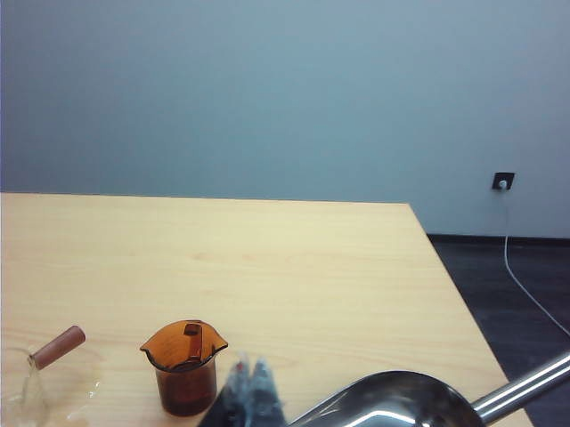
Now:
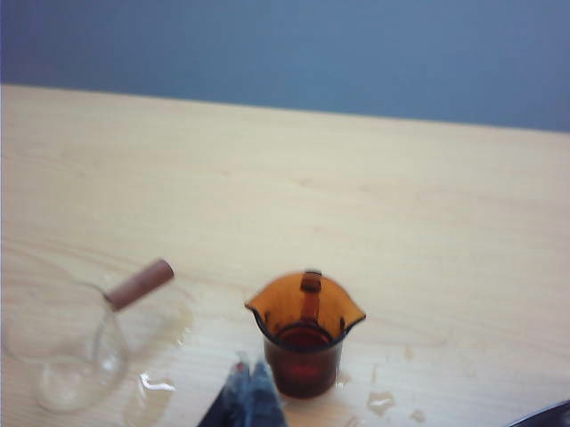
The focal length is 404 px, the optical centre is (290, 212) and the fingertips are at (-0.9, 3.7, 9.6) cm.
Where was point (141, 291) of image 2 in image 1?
[58, 351]
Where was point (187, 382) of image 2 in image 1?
[99, 418]
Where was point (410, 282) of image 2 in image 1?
[275, 324]
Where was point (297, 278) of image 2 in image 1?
[181, 326]
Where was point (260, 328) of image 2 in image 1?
[153, 364]
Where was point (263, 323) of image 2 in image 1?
[155, 360]
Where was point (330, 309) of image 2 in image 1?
[206, 344]
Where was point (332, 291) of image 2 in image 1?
[206, 330]
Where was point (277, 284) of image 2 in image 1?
[166, 331]
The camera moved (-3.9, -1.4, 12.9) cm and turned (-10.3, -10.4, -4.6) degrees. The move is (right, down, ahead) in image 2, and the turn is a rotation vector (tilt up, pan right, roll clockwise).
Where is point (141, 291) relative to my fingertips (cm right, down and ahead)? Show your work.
Same point in image 1: (58, 351)
Lens distortion: small
With the camera's turn undone = (58, 351) rotated by (10.3, 10.4, 4.6) degrees = (148, 252)
Shift in y = 252 - 291 = -39 px
Pixels from centre = 252 - 212 = 40 px
Depth = (focal length * move down - pixels from centre * move ahead) / shift = (404 * (-1.4) - 40 * 12.9) / (-39) = (-565.6 - 516) / (-39) = -1081.6 / (-39) = 27.7 cm
Right of the camera = (x - centre x) * depth / focal length = (141 - 290) * 27.7 / 404 = -10.2 cm
Down from the camera = (y - centre y) * depth / focal length = (291 - 212) * 27.7 / 404 = 5.4 cm
From the fingertips = (right, down, depth) - fingertips = (-10.2, 5.4, 27.7) - (-0.9, 3.7, 9.6) = (-9.3, 1.7, 18.1) cm
Is that point where the fingertips would close? no
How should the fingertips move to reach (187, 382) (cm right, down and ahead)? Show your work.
Same point in image 1: (99, 418)
Lens distortion: small
With the camera's turn undone = (99, 418) rotated by (10.3, 10.4, 4.6) degrees = (181, 313)
Shift in y = 313 - 382 = -69 px
Pixels from centre = 313 - 212 = 101 px
Depth = (focal length * move down - pixels from centre * move ahead) / shift = (404 * (-1.4) - 101 * 12.9) / (-69) = (-565.6 - 1302.9) / (-69) = -1868.5 / (-69) = 27.1 cm
Right of the camera ~ -6.8 cm
Down from the camera ~ 11.3 cm
From the fingertips = (right, down, depth) - fingertips = (-6.8, 11.3, 27.1) - (-0.9, 3.7, 9.6) = (-5.9, 7.6, 17.5) cm
Is that point where the fingertips would close? no
